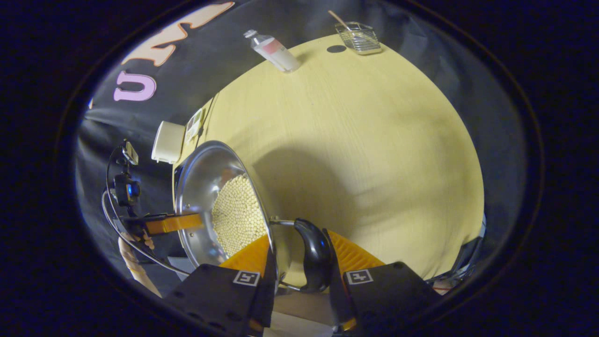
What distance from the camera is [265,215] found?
0.117m

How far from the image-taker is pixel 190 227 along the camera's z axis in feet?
0.756

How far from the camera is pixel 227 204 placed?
0.240 metres

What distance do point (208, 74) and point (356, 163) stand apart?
62.7cm

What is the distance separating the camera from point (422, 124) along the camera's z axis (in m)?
0.180

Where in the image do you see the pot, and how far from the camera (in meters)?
[205,172], 0.235 meters

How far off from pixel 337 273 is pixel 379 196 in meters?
0.170

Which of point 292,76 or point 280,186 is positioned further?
point 292,76

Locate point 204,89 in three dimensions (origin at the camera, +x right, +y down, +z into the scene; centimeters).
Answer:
(-41.8, -40.9, 45.4)

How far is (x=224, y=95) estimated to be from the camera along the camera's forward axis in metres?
0.473

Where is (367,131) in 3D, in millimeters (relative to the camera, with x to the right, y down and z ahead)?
(113, -79, 227)

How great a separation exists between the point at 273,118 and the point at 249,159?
12.3 centimetres

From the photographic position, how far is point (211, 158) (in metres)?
0.217

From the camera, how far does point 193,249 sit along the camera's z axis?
8.50 inches

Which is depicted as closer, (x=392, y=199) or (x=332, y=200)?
(x=392, y=199)

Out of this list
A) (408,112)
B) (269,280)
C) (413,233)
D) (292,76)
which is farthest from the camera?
(292,76)

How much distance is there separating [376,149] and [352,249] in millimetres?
182

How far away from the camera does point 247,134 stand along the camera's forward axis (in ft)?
1.176
